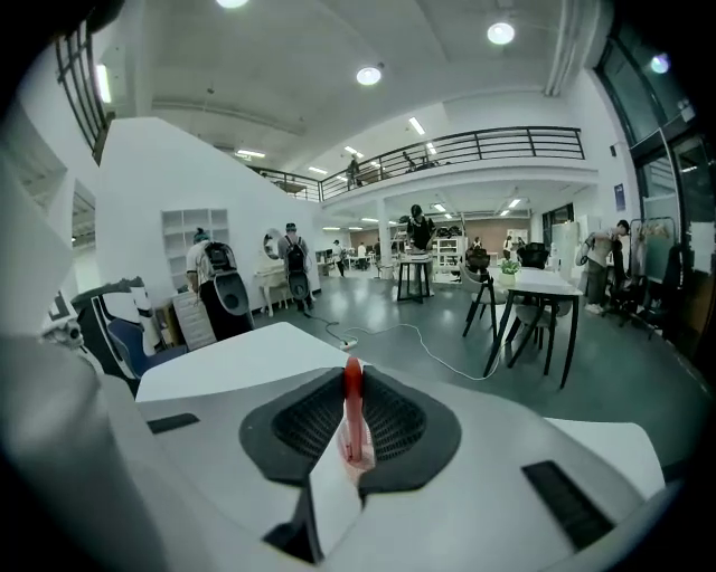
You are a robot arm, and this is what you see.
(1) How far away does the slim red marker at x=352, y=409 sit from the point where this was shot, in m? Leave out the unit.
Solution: 0.10
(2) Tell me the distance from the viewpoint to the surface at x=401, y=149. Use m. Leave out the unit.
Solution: 3.81
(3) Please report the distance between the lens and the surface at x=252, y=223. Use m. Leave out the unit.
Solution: 2.64
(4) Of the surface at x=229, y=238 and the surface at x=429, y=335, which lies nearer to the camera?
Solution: surface at x=429, y=335
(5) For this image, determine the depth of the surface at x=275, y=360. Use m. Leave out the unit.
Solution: 0.46
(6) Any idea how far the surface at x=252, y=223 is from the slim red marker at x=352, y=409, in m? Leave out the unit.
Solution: 3.31
